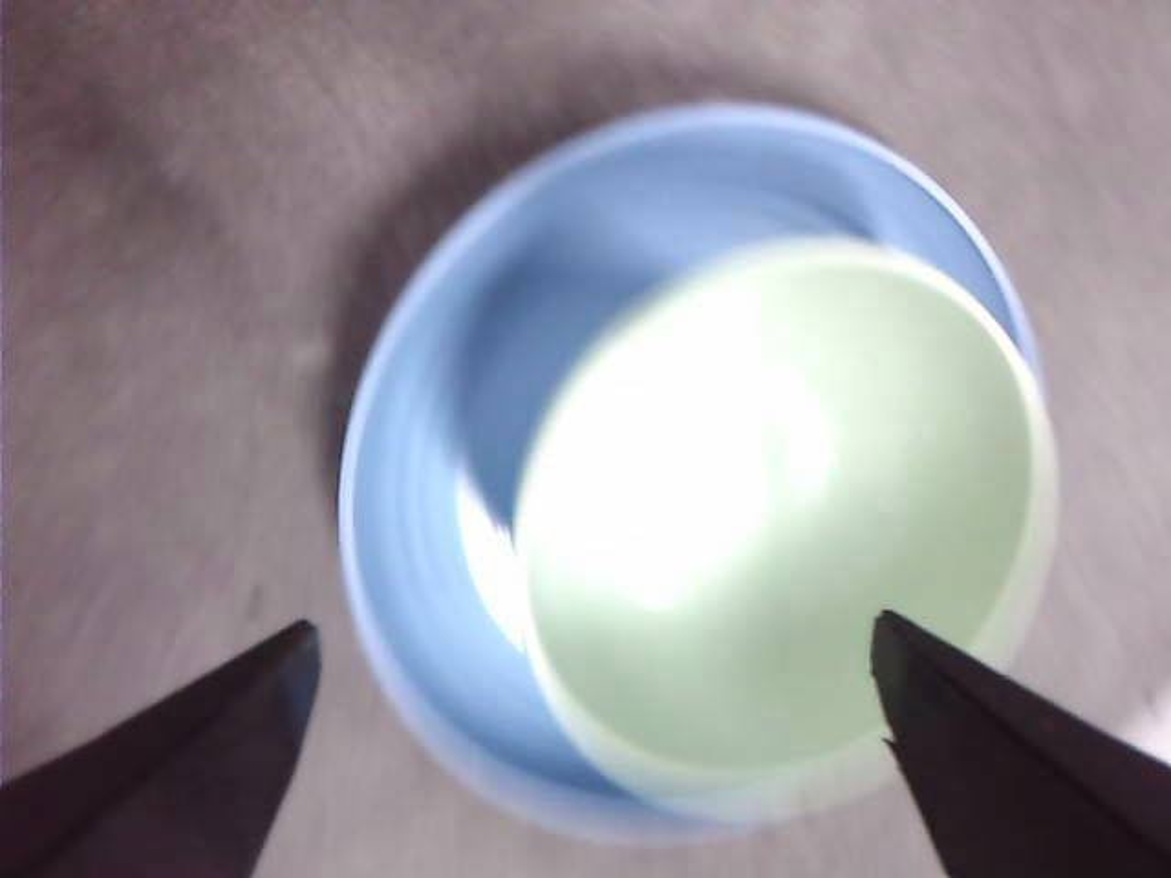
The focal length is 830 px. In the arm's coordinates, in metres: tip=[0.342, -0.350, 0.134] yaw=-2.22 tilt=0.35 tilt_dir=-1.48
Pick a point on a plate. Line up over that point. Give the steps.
Plate: pixel (430, 531)
Where the gripper would land: (528, 539)
Error right in the picture ≈ -0.019 m
Error up in the picture ≈ -0.006 m
Picture right, in the arm's axes = (cos(yaw), sin(yaw)) = (cos(-2.22), sin(-2.22)) = (-0.605, -0.797)
Picture up, in the arm's axes = (-sin(yaw), cos(yaw)) = (0.797, -0.605)
Move = error right × picture right + error up × picture up = -0.019 × (-0.605, -0.797) + (-0.006) × (0.797, -0.605) = (0.007, 0.019) m
Target = tip + move = (0.342, -0.350) + (0.007, 0.019) = (0.349, -0.331) m
Length of the move = √(0.007² + 0.019²) = 0.02025 m
Lined up already (within 0.02 m)? 0.02025 ≥ 0.02, so no
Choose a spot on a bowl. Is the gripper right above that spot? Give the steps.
Bowl: pixel (787, 531)
Where the gripper would land: (528, 539)
Error right in the picture ≈ 0.087 m
Error up in the picture ≈ -0.014 m
Picture right, in the arm's axes = (cos(yaw), sin(yaw)) = (cos(-2.22), sin(-2.22)) = (-0.605, -0.797)
Picture up, in the arm's axes = (-sin(yaw), cos(yaw)) = (0.797, -0.605)
Move = error right × picture right + error up × picture up = 0.087 × (-0.605, -0.797) + (-0.014) × (0.797, -0.605) = (-0.064, -0.061) m
Target = tip + move = (0.342, -0.350) + (-0.064, -0.061) = (0.278, -0.411) m
Length of the move = √((-0.064)² + (-0.061)²) = 0.088 m
Lined up (within 0.02 m)? 0.088 ≥ 0.02, so no
